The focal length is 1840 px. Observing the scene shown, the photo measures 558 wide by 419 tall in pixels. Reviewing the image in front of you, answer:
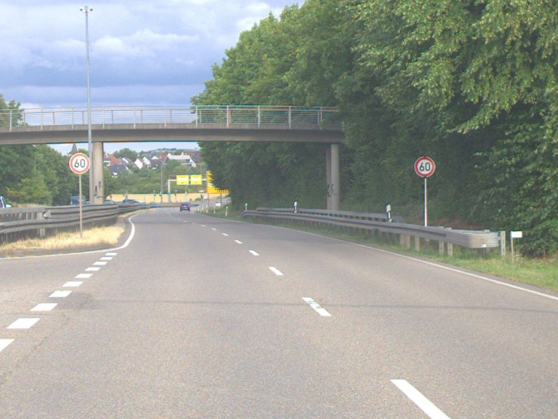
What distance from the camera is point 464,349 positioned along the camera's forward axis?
1818 cm

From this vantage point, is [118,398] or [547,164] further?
[547,164]

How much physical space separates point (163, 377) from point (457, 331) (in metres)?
6.15

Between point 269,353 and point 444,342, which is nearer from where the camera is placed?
point 269,353

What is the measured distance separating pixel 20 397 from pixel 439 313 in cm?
1045

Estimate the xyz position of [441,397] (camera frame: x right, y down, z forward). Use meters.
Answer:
(1.23, 1.41, 14.02)

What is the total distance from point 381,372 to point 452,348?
2491 millimetres

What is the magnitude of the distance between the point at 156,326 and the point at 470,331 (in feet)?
11.5

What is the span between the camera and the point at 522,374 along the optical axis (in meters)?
15.9

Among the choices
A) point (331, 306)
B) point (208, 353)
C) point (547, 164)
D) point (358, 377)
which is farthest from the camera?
point (547, 164)

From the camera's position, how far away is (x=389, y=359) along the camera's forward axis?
1709 cm

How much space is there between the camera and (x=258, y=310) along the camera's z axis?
23706 mm

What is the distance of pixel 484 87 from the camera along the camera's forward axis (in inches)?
1806

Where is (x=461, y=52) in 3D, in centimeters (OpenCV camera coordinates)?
(454, -388, 4589)

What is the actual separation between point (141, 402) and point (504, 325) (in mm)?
8790

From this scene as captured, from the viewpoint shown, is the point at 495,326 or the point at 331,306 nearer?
the point at 495,326

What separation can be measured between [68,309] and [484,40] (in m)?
24.3

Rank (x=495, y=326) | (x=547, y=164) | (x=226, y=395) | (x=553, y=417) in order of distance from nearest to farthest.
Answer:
(x=553, y=417) < (x=226, y=395) < (x=495, y=326) < (x=547, y=164)

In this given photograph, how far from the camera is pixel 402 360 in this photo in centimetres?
1704

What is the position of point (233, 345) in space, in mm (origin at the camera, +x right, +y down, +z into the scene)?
(-452, 1348, 18388)

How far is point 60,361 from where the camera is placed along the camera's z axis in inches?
654

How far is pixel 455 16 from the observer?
45.7m

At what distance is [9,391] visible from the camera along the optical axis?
46.0ft
